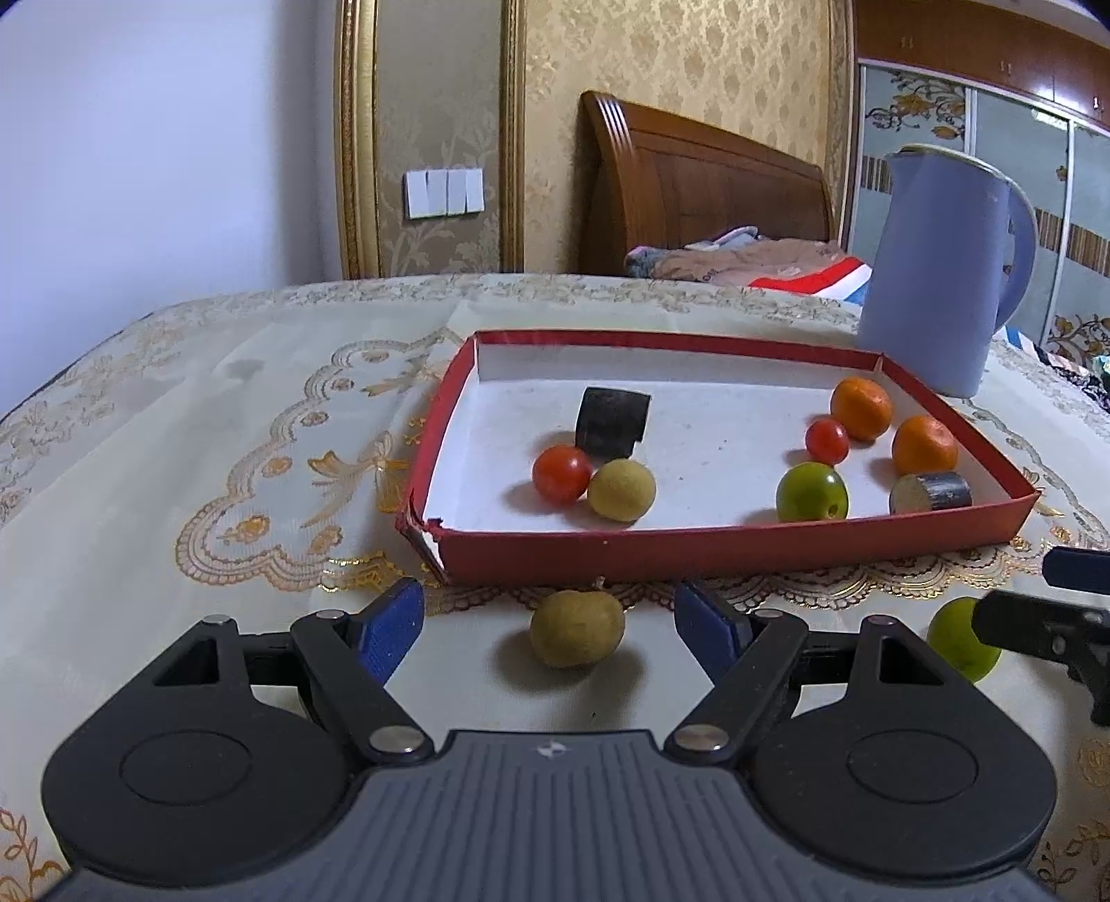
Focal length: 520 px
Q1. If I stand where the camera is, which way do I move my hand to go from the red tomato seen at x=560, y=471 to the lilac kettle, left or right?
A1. right

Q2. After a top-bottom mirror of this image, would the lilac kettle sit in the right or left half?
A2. right

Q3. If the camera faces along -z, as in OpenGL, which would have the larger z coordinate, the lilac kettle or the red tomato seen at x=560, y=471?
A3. the red tomato

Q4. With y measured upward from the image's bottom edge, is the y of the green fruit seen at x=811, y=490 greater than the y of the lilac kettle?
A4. no

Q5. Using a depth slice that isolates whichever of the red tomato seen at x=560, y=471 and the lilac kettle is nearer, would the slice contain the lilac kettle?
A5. no

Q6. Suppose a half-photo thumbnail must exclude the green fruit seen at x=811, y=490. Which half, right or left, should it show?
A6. left

